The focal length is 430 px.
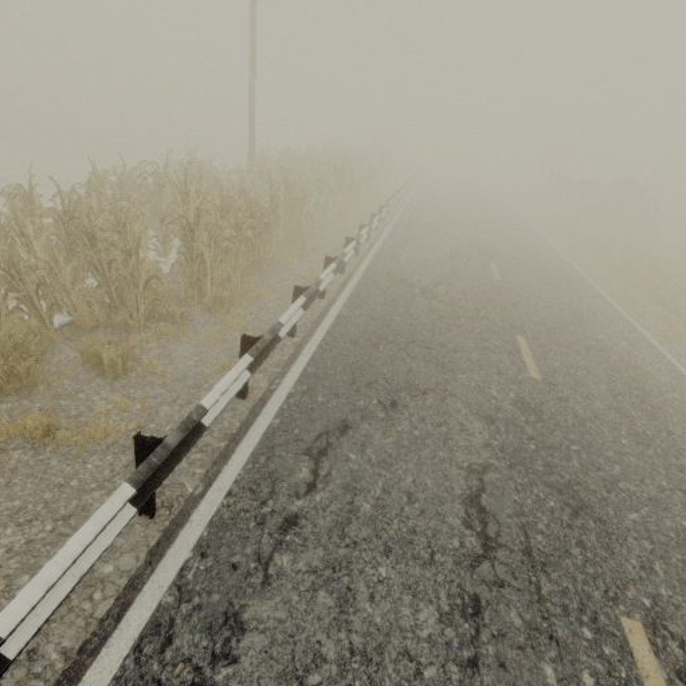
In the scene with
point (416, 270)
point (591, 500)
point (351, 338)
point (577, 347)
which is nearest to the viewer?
point (591, 500)

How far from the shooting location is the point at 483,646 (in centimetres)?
299

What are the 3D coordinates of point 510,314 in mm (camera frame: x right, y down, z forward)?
(3754, -604, 9670)

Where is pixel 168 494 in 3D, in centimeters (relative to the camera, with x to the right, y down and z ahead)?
(-163, 143, 394)

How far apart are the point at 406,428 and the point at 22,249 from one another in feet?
20.6

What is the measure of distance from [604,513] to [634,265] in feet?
56.7

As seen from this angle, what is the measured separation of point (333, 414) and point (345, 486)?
3.95 feet

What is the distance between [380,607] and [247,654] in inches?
39.4

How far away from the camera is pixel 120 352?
544cm

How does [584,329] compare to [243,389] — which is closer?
[243,389]

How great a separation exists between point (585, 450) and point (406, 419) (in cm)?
236

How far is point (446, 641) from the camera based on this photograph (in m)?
2.98

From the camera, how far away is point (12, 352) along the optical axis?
4.82 metres

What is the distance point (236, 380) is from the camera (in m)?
4.45

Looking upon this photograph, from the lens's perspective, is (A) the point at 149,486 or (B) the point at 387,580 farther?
(B) the point at 387,580

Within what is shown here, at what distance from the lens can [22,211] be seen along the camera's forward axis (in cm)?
828

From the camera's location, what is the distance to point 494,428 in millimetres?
5506

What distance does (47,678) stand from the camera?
100 inches

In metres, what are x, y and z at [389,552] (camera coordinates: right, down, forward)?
(0.40, 1.80, 3.58)

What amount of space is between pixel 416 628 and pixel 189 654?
1571mm

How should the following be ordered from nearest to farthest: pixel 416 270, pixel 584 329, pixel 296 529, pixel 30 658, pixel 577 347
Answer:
pixel 30 658 → pixel 296 529 → pixel 577 347 → pixel 584 329 → pixel 416 270

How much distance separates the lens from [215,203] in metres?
8.25

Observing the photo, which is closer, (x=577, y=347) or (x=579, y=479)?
(x=579, y=479)
